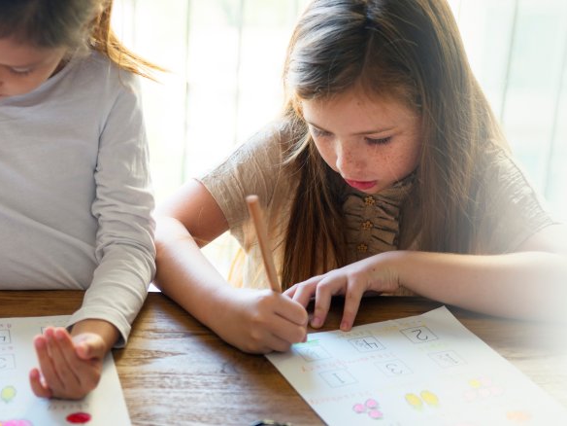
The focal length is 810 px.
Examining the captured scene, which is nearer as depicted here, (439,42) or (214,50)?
(439,42)

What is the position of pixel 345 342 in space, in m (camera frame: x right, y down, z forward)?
(0.07, 0.14, 0.86)

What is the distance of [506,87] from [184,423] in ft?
4.59

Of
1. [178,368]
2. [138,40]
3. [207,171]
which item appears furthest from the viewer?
[138,40]

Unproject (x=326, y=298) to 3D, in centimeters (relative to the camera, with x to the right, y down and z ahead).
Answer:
(5, 10, 92)

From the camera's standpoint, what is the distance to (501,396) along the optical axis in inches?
30.4

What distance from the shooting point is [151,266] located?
3.08 ft

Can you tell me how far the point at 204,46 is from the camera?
171 centimetres

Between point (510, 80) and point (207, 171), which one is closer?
point (207, 171)

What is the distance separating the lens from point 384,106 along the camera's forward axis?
98 cm

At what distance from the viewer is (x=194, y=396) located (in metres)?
0.73

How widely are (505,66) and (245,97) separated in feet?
1.97

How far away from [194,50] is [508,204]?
855mm

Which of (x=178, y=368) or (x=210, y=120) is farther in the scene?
(x=210, y=120)

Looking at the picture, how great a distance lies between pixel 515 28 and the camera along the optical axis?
182cm

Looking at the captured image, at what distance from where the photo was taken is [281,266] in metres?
1.22

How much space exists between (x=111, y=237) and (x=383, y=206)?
0.43 meters

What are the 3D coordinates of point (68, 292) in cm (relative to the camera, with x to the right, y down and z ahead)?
(-24, 9, 93)

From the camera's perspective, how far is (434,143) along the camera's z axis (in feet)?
3.43

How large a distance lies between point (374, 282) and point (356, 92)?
0.74 feet

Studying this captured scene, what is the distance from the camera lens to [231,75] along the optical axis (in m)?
1.74

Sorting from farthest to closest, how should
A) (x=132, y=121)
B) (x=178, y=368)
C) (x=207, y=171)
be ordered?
1. (x=207, y=171)
2. (x=132, y=121)
3. (x=178, y=368)

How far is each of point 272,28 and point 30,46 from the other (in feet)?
3.27
